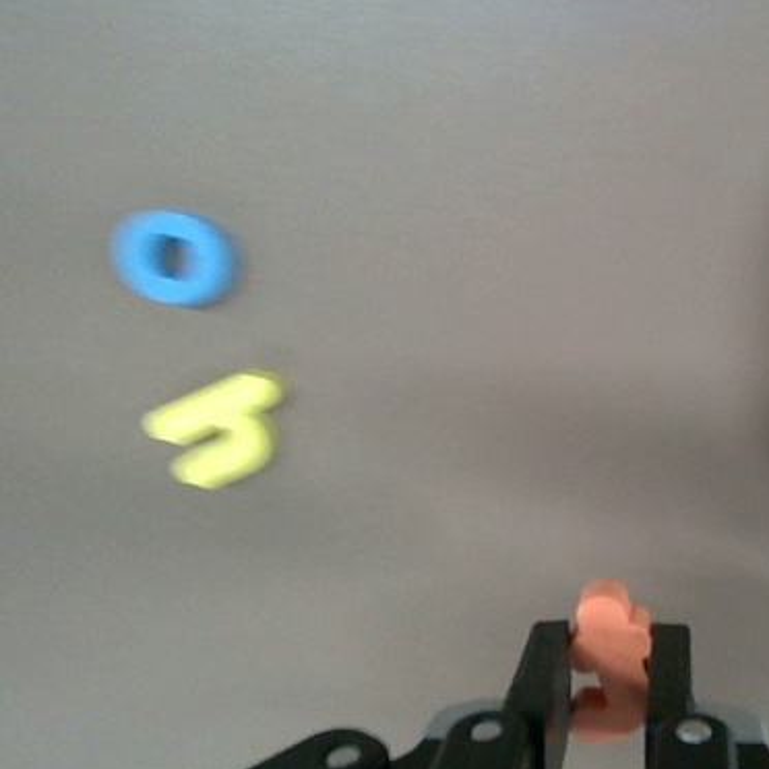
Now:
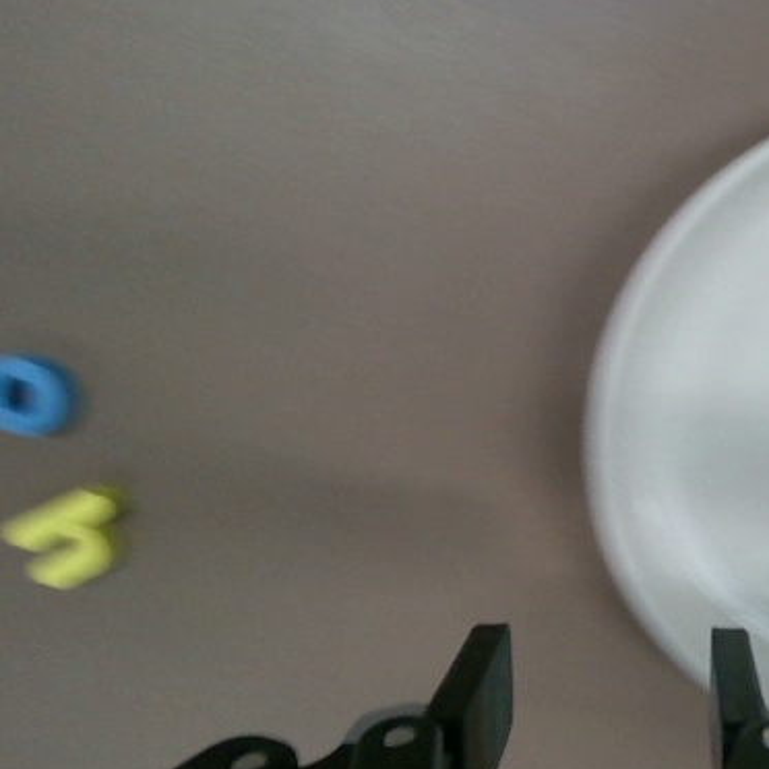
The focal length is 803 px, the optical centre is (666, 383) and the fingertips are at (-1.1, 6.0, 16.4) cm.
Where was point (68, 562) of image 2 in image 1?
[218, 458]
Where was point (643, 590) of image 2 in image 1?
out of view
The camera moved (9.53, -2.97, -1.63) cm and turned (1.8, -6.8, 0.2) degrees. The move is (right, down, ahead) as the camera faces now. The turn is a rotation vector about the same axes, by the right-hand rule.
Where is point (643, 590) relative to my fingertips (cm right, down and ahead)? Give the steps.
In image 1: out of view, so can't triangulate
Estimated depth ≈ 24.5 cm
Right of the camera = (x - centre x) * depth / focal length = (643 - 666) * 24.5 / 803 = -0.7 cm
Down from the camera = (y - centre y) * depth / focal length = (590 - 383) * 24.5 / 803 = 6.3 cm
From the fingertips = (right, down, depth) - fingertips = (-0.7, 6.3, 24.5) - (-1.1, 6.0, 16.4) = (0.4, 0.3, 8.1) cm
If I closed now, would that point be between the fingertips? no
